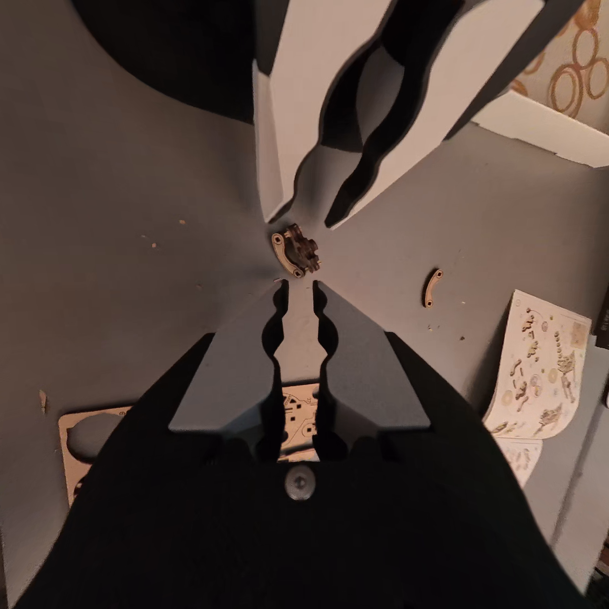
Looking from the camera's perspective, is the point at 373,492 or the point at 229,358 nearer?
the point at 373,492

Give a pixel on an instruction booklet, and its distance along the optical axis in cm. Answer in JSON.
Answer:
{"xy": [540, 362], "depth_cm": 25.2}

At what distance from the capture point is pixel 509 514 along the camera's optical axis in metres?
0.049

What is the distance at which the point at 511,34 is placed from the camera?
77 mm

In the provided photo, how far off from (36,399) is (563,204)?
0.409 meters

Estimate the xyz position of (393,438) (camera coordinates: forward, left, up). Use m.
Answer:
(0.062, -0.022, -0.032)

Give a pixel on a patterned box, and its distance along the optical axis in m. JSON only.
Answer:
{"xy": [580, 59], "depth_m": 0.200}

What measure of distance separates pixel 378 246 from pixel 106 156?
159 mm

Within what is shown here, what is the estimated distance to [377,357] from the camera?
0.277 ft

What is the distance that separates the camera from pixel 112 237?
0.421 ft

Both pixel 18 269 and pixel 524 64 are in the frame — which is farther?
pixel 18 269

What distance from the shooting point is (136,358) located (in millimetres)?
143

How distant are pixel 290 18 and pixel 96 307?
14.4 centimetres

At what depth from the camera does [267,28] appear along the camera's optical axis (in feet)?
0.214

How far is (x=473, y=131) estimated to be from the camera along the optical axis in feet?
0.605

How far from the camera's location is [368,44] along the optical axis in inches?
2.86

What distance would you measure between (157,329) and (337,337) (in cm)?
10.8

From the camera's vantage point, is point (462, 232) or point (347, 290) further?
point (462, 232)

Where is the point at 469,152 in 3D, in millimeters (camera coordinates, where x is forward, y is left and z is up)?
(187, -121, 111)
